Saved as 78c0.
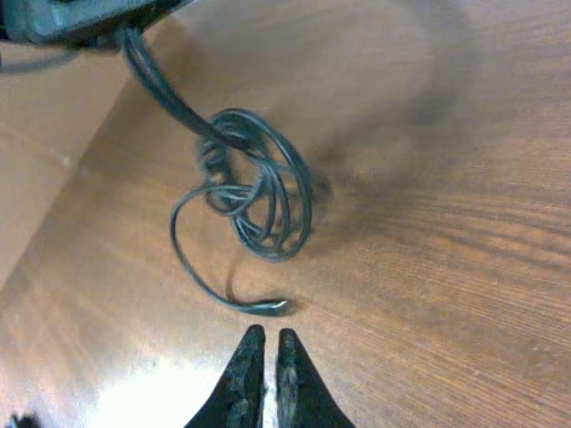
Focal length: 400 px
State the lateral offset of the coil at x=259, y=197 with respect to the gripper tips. 1.6 cm left.
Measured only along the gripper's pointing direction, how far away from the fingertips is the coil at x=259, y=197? 28.6 cm.
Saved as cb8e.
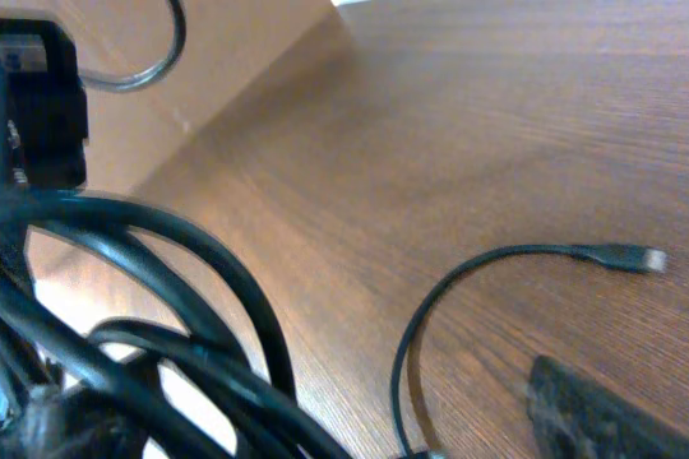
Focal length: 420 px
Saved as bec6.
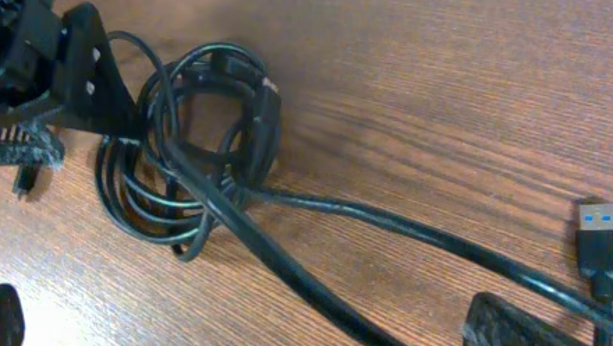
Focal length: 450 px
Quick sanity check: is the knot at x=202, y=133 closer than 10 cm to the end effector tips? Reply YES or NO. NO.
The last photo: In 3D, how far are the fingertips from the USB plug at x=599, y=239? 17.2 cm.
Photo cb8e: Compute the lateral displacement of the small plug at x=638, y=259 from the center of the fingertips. 15.7 cm right.
